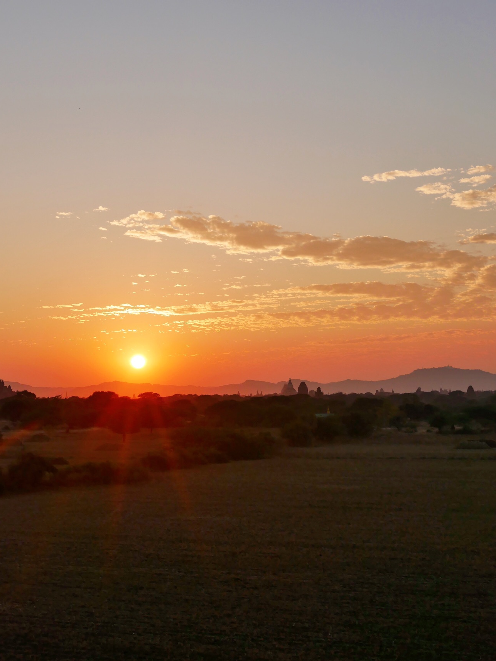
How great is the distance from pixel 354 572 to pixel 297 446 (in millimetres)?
42282

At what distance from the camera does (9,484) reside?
26.1 metres

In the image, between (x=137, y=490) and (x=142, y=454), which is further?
(x=142, y=454)

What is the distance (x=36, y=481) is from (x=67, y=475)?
1.65 m

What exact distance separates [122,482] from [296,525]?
1303 centimetres

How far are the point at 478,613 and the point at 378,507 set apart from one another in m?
11.6

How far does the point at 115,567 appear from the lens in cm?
1348

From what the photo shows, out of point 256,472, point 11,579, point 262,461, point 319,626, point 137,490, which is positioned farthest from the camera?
point 262,461

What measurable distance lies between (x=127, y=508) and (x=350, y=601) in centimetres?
1221

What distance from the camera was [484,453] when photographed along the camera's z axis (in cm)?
4356

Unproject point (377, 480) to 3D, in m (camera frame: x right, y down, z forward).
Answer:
(6.11, 7.10, 29.52)

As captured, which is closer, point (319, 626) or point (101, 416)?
point (319, 626)

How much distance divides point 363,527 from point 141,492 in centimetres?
1123

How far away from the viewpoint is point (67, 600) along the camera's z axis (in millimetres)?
11114

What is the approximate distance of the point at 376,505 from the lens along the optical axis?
22.2 meters

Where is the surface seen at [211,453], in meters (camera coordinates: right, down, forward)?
(-2.41, 8.05, 40.91)

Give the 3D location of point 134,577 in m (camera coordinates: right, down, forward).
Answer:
(-2.30, 5.02, 12.70)

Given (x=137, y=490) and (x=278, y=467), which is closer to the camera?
(x=137, y=490)

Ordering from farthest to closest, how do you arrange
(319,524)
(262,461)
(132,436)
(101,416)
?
1. (101,416)
2. (132,436)
3. (262,461)
4. (319,524)

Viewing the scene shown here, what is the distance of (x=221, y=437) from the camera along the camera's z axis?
1810 inches

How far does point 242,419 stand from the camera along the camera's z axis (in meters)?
77.3

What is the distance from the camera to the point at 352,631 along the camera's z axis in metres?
9.54

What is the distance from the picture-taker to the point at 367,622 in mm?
9962
